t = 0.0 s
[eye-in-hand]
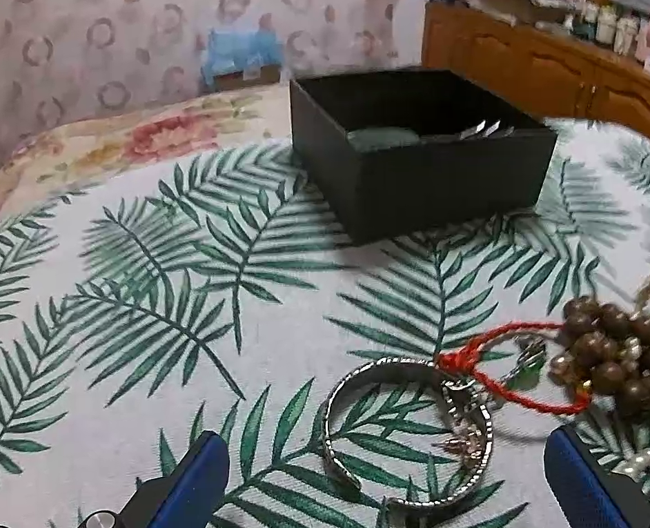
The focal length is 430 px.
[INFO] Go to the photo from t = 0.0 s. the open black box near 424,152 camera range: 20 cm
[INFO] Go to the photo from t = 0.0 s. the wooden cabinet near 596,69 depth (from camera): 115 cm
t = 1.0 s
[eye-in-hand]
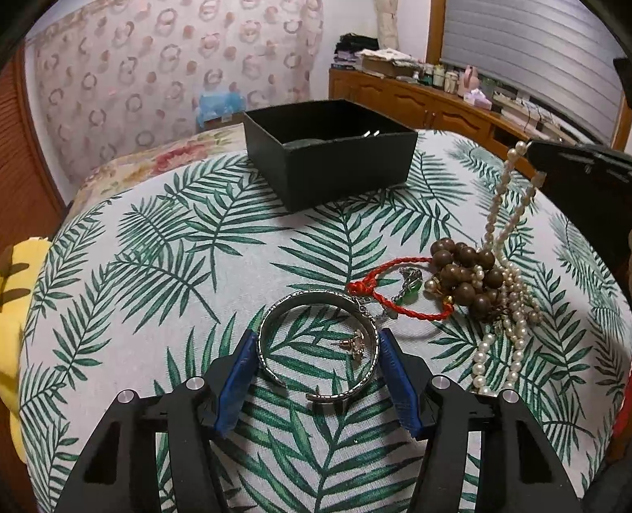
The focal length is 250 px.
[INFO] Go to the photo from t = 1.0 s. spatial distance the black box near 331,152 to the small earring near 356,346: 13 cm
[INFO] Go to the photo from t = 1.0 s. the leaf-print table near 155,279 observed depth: 15 cm
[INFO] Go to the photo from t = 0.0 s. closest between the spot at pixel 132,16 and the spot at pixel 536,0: the spot at pixel 536,0
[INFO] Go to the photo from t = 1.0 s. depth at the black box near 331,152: 17 cm
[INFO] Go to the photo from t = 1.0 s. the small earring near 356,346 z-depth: 12 cm
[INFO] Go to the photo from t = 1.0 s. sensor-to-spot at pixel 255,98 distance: 170 cm
